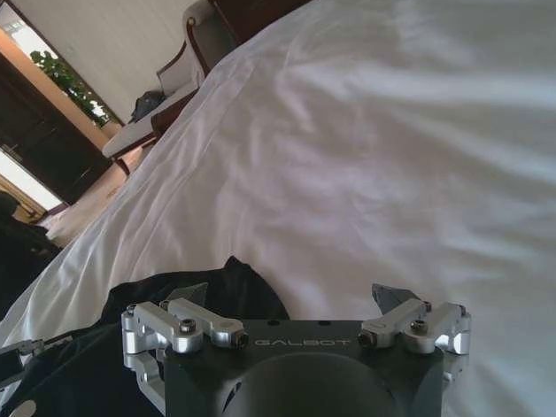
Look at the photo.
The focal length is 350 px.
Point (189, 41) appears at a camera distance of 104 inches.
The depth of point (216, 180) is 21 inches.
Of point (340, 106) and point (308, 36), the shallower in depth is point (340, 106).
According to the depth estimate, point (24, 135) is 161 inches from the camera.
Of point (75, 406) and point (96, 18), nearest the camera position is point (75, 406).
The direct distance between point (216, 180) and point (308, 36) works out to 19 inches.
